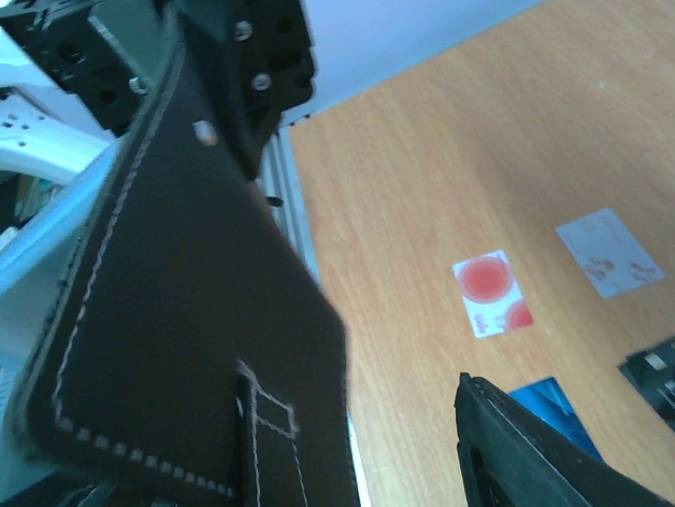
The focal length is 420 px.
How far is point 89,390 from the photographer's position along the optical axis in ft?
0.17

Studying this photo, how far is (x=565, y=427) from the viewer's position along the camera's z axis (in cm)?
34.0

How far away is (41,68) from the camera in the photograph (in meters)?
0.16

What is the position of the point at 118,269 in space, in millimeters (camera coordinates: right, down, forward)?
(-33, 2, 62)

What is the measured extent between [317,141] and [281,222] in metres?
0.15

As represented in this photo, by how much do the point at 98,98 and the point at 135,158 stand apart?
123mm

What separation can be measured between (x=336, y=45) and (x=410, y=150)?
24.7 centimetres

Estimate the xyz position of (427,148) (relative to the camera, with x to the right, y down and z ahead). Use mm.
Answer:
(117, -138, 553)

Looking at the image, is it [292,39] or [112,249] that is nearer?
[112,249]

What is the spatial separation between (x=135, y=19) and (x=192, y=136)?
7.3 cm

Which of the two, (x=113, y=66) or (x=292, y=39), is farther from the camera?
(x=292, y=39)

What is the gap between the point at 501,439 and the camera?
0.07 m

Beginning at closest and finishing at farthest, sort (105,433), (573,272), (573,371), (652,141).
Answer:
(105,433) → (573,371) → (573,272) → (652,141)

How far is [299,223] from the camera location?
57.3 centimetres

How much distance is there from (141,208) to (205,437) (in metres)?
0.04

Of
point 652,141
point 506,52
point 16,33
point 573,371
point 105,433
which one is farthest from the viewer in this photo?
point 506,52

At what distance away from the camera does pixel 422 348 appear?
1.376 ft

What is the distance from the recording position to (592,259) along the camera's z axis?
0.40m

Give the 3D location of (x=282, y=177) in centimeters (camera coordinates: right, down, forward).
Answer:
(-8.3, -11.5, 63.6)

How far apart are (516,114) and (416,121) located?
129mm

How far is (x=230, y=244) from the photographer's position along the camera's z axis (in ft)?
0.32

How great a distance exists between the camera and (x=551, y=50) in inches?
21.91
